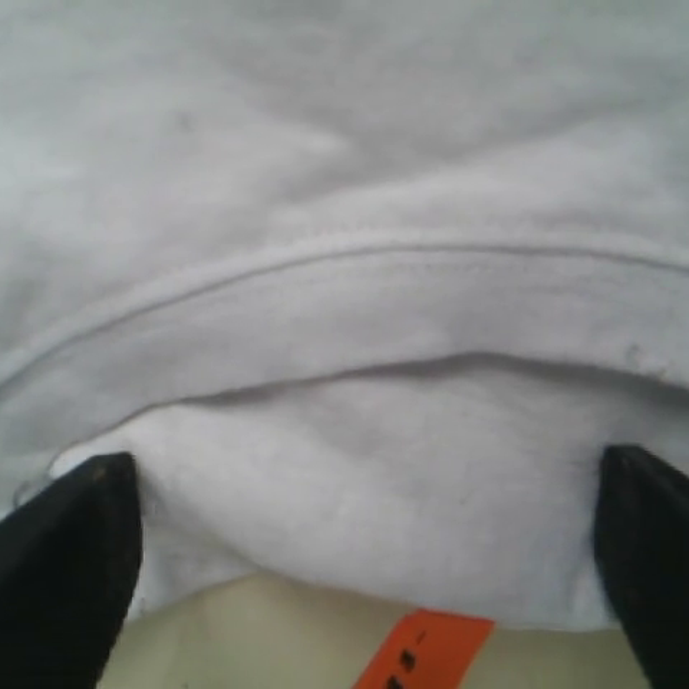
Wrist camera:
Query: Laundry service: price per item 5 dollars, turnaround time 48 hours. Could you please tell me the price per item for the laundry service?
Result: The laundry service costs 5 dollars per item.
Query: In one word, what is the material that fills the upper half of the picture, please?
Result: Fabric
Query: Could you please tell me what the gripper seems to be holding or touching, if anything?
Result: Possibly some pale fabric
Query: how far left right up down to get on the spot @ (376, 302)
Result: Right 0.1 cm and up 3.6 cm
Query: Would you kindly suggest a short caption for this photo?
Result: Close-up of a robot gripper over stitched cloth
